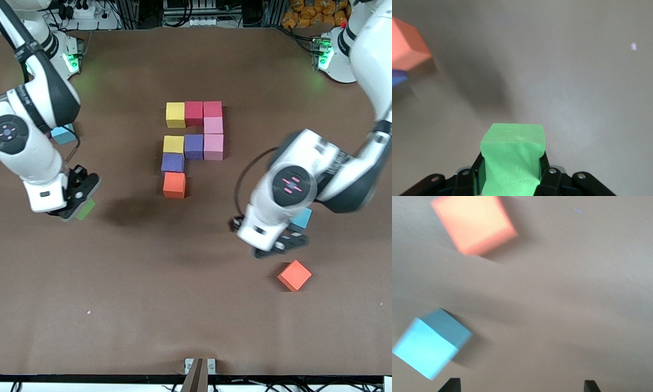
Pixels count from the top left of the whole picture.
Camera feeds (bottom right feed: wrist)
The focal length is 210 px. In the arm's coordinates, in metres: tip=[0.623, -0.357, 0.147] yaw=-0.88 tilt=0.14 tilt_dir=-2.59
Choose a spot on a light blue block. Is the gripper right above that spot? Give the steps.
Light blue block: pixel (429, 344)
Spot straight below the gripper: (531, 330)
Gap right in the picture ≈ -0.124 m
Gap up in the picture ≈ 0.002 m
Picture right, in the arm's axes = (cos(yaw), sin(yaw)) = (cos(-0.88), sin(-0.88)) = (0.637, -0.771)
Picture up, in the arm's axes = (-sin(yaw), cos(yaw)) = (0.771, 0.637)
Move = gap right × picture right + gap up × picture up = -0.124 × (0.637, -0.771) + 0.002 × (0.771, 0.637) = (-0.077, 0.097) m
Goal = tip + move = (0.623, -0.357) + (-0.077, 0.097) = (0.546, -0.260) m
Distance to move = √((-0.077)² + 0.097²) = 0.124 m
Lined up (within 0.02 m)? 0.124 ≥ 0.02, so no
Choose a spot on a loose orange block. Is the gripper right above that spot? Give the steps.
Loose orange block: pixel (472, 216)
Spot straight below the gripper: (531, 330)
Gap right in the picture ≈ -0.055 m
Gap up in the picture ≈ 0.147 m
Picture right, in the arm's axes = (cos(yaw), sin(yaw)) = (cos(-0.88), sin(-0.88)) = (0.637, -0.771)
Picture up, in the arm's axes = (-sin(yaw), cos(yaw)) = (0.771, 0.637)
Move = gap right × picture right + gap up × picture up = -0.055 × (0.637, -0.771) + 0.147 × (0.771, 0.637) = (0.078, 0.136) m
Goal = tip + move = (0.623, -0.357) + (0.078, 0.136) = (0.701, -0.221) m
Distance to move = √(0.078² + 0.136²) = 0.157 m
Lined up (within 0.02 m)? 0.157 ≥ 0.02, so no
